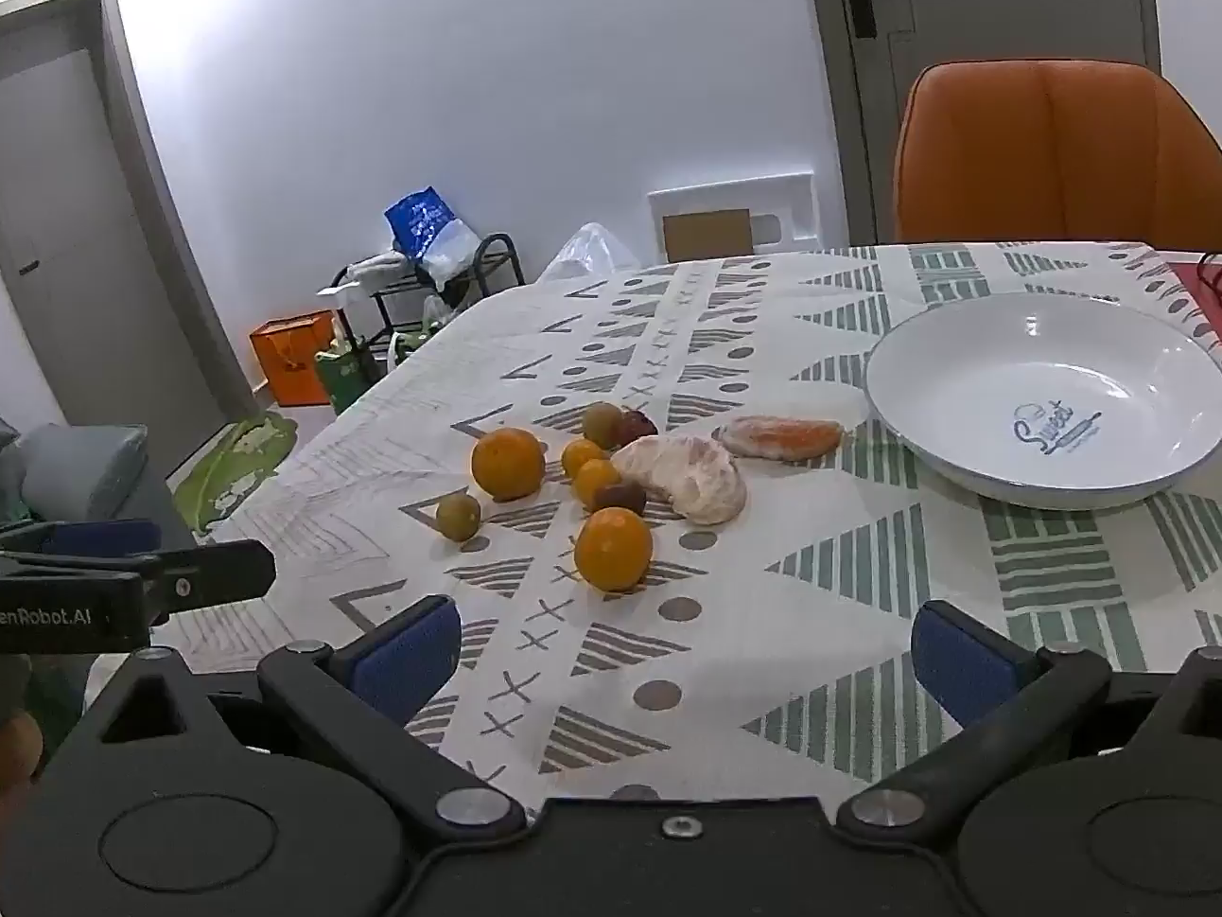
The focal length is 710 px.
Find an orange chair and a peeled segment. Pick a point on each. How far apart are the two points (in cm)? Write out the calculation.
Orange chair: pixel (1065, 156), depth ≈ 75.9 cm
Peeled segment: pixel (781, 437), depth ≈ 37.6 cm
Offset in the image plane ≈ 56.4 cm
Depth offset = 75.9 − 37.6 = 38.3 cm
Distance = √(offset in the image plane² + depth offset²) = √(56.4² + 38.3²) = 68.2 cm
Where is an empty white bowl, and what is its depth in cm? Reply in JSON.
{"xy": [947, 369], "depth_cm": 39.9}
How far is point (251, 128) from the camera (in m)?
2.055
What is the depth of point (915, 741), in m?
0.221
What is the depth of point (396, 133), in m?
1.964
